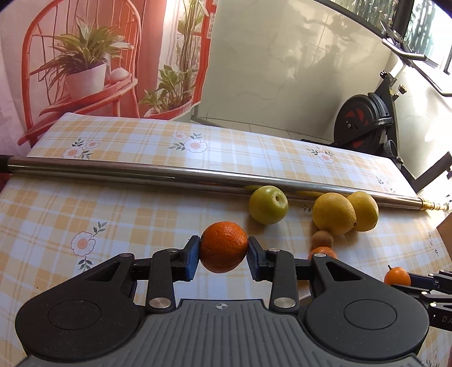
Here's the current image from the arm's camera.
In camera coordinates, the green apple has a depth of 235 mm.
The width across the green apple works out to 47 mm.
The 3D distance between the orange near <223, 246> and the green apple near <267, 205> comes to 118 mm.
